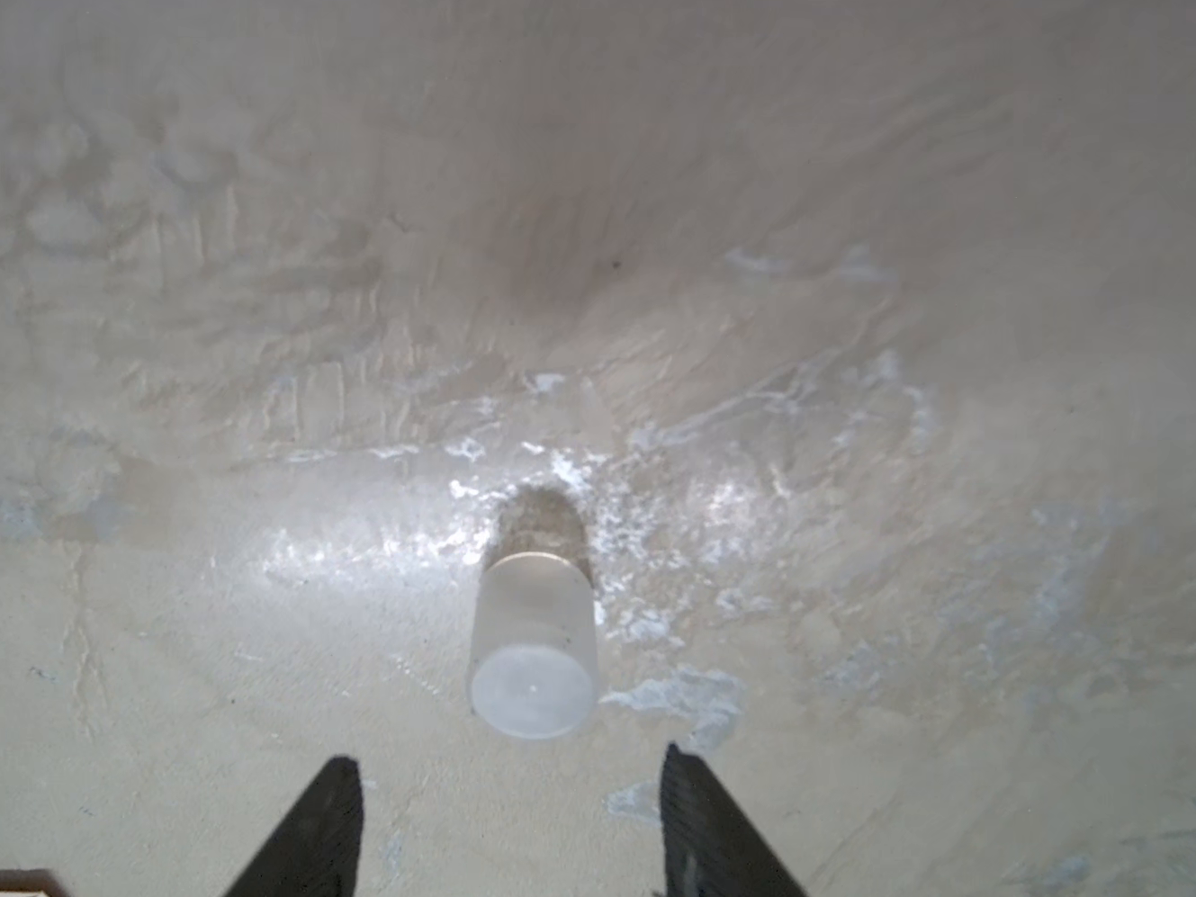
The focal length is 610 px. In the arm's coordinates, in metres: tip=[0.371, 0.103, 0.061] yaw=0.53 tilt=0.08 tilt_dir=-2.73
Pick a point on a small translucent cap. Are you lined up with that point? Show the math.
Small translucent cap: pixel (531, 658)
Spot straight below the gripper: (517, 682)
Offset right in the picture ≈ 0.003 m
Offset up in the picture ≈ 0.004 m
Picture right, in the arm's axes = (cos(yaw), sin(yaw)) = (cos(0.53), sin(0.53)) = (0.863, 0.506)
Picture up, in the arm's axes = (-sin(yaw), cos(yaw)) = (-0.506, 0.863)
Move = offset right * picture right + offset up * picture up = 0.003 * (0.863, 0.506) + 0.004 * (-0.506, 0.863) = (0.001, 0.005) m
Goal = tip + move = (0.371, 0.103) + (0.001, 0.005) = (0.372, 0.108) m
Length of the move = sqrt(0.001^2 + 0.005^2) = 0.005 m
Lined up (within 0.02 m)? 0.005 < 0.02, so yes
